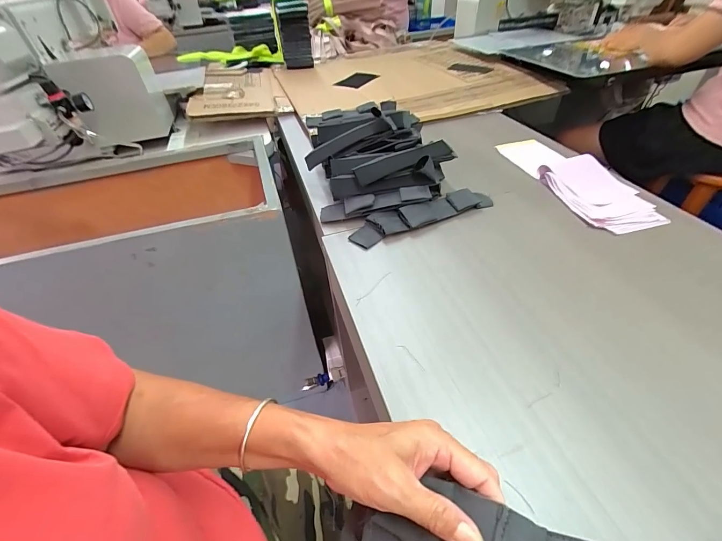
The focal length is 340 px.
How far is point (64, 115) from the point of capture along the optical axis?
795 mm

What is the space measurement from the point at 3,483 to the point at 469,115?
1.072 meters

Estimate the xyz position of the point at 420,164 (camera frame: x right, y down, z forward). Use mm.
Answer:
(103, -183, 580)

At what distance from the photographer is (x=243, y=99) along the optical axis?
113.3cm

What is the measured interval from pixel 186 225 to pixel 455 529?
65.0 cm

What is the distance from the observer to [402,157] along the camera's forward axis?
0.621 m

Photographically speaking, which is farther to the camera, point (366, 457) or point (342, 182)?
point (342, 182)

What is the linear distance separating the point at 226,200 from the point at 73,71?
47.8 cm

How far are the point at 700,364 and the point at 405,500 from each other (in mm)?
398

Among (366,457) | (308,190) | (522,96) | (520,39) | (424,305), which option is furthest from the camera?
(520,39)

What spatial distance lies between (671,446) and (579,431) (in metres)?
0.079

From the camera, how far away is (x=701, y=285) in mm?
456

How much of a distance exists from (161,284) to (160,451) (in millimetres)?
509

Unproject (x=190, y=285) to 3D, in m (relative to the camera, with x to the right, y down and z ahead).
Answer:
(-0.362, 0.031, 0.714)

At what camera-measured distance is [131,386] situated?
0.902 feet

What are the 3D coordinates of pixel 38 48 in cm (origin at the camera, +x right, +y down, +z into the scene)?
(-80.7, -55.7, 84.2)

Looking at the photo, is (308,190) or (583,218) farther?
(308,190)

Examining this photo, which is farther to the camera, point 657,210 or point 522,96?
point 522,96

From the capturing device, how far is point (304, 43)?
1408 mm

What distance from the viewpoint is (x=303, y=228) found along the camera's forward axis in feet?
5.564

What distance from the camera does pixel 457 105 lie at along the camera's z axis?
3.231ft

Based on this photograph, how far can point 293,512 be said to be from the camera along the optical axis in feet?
1.161

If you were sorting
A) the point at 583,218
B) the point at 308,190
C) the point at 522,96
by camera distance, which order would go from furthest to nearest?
the point at 522,96 > the point at 308,190 > the point at 583,218
